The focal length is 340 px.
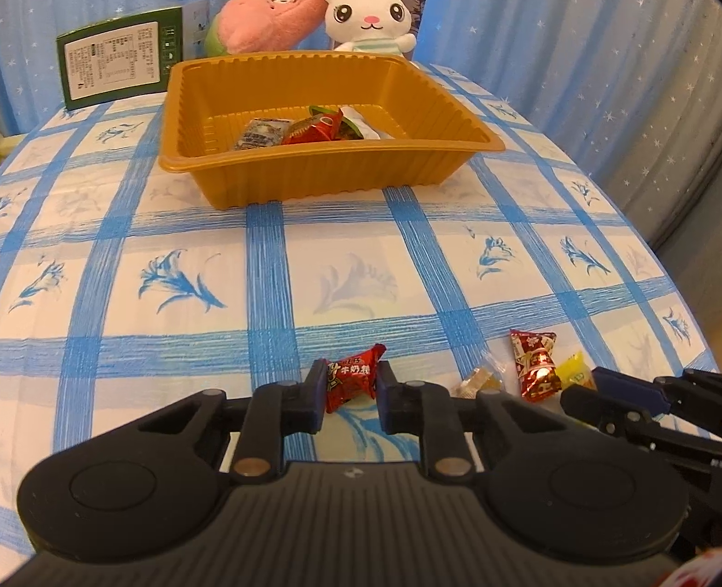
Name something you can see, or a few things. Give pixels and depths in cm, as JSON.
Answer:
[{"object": "white bunny plush", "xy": [366, 21], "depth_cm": 35.3}, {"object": "red patterned candy", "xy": [535, 364], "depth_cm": 19.0}, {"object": "red wrapped candy", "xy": [350, 377], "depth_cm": 15.8}, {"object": "orange tray", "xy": [315, 177], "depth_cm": 24.0}, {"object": "green box", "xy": [117, 62], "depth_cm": 29.7}, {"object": "blue-checked cloth", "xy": [177, 279], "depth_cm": 19.6}]

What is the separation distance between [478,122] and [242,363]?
28.3 cm

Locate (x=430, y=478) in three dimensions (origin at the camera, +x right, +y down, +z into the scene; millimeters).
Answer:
(14, 36, 59)

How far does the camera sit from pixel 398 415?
0.096 metres

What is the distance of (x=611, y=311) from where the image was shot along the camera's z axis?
0.251 m

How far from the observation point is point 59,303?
163 millimetres

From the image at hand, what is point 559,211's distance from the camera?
333 millimetres

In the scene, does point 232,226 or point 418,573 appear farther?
point 232,226

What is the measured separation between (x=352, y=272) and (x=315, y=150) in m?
0.082

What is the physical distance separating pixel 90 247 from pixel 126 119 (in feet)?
0.736

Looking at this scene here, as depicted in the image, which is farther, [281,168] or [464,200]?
[464,200]

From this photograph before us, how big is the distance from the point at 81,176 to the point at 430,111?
0.362 m

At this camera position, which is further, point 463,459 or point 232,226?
point 232,226

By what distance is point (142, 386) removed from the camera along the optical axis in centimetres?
15.1

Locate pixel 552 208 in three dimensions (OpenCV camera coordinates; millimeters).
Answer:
(213, -92, 331)

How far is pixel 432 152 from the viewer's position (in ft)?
0.821

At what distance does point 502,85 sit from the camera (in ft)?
2.219

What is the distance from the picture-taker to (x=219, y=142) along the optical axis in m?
0.288
